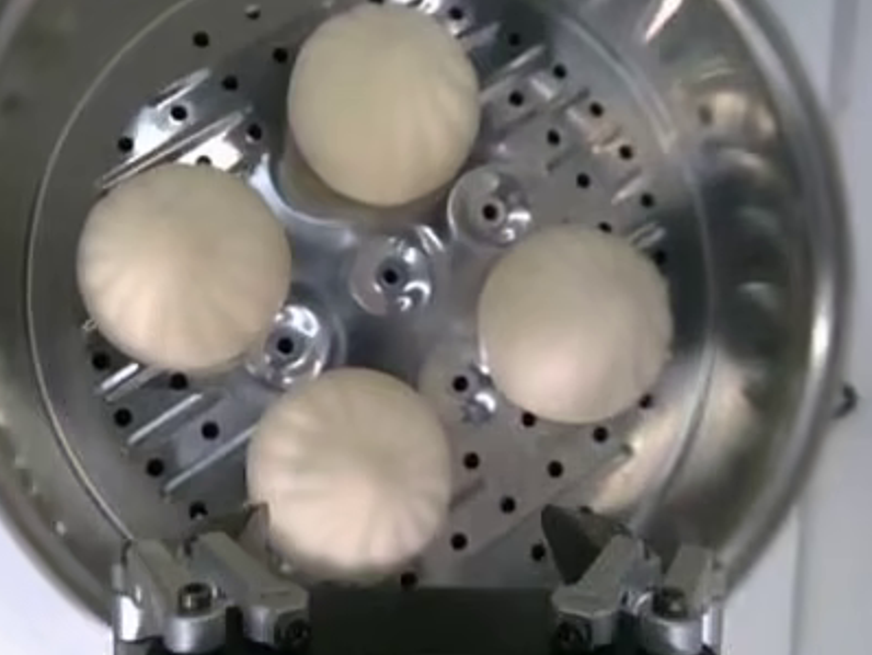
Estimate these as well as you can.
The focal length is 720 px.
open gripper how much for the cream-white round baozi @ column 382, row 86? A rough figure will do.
3 inches.
